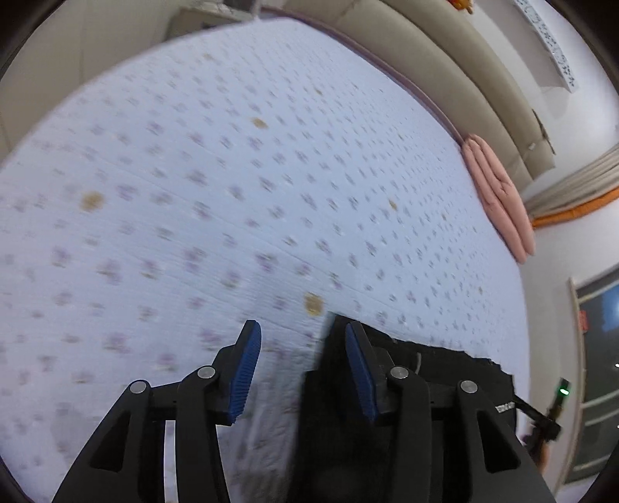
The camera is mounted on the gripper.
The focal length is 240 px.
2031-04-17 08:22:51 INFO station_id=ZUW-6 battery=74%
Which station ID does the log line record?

ZUW-6

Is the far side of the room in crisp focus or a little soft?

A little soft

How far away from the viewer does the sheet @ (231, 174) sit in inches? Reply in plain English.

The sheet @ (231, 174) appears at a camera distance of 8.6 inches.

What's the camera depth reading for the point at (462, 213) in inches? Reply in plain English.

The point at (462, 213) appears at a camera distance of 21.9 inches.

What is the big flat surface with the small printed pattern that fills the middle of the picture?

A bed with a patterned sheet

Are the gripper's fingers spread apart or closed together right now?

Open, spread apart

